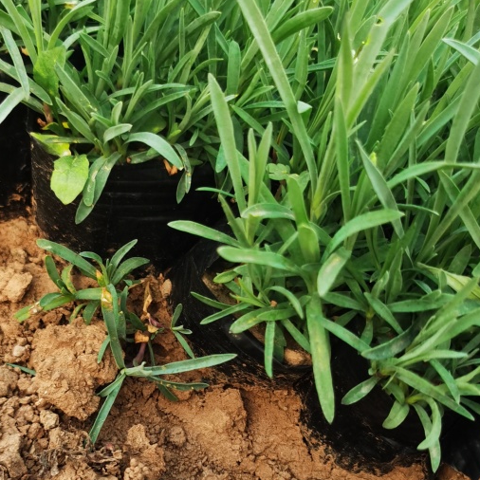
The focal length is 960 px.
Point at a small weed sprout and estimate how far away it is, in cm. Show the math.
Position in the image: (118, 323)
Edge pixels: (46, 240), (178, 389)
Size in the image = √((178 - 46)² + (389 - 240)²) = 199 px
Actual size ≈ 11.5 cm
Depth = focal length · actual size / size in the image = 960 · 11.5 / 199 = 55.5 cm
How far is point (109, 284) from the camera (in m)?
0.54
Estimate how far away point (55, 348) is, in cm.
56.8
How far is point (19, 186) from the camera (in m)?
0.62
